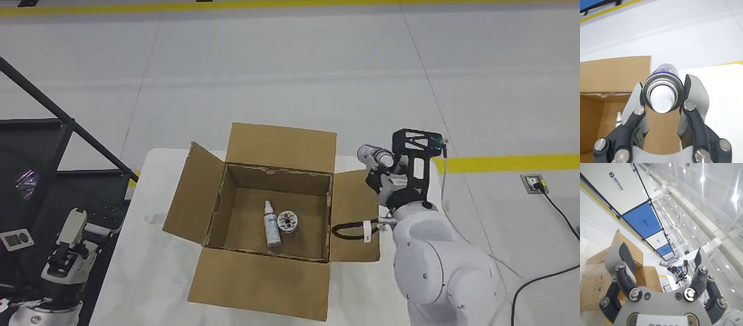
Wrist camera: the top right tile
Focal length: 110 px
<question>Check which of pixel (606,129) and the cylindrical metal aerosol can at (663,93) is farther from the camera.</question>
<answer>pixel (606,129)</answer>
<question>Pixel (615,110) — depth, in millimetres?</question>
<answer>515 mm</answer>
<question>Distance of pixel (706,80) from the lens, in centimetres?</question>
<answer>46 cm</answer>
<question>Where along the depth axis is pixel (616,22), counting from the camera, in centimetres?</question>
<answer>174 cm</answer>
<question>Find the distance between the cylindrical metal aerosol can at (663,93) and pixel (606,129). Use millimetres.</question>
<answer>510 mm</answer>
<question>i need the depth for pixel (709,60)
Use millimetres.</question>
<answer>1091 mm</answer>
